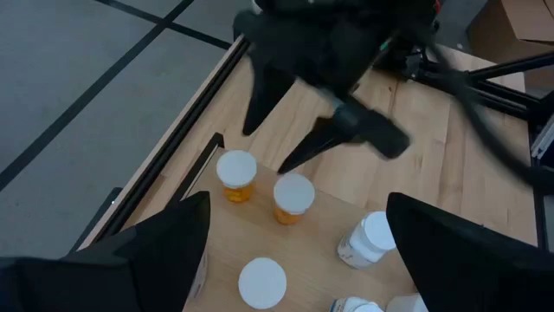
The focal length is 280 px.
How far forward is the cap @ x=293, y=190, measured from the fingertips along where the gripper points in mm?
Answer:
186 millimeters
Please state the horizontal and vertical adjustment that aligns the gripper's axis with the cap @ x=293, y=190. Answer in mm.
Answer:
5 millimeters to the right; 85 millimeters down
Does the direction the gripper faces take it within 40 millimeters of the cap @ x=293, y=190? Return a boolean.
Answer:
False
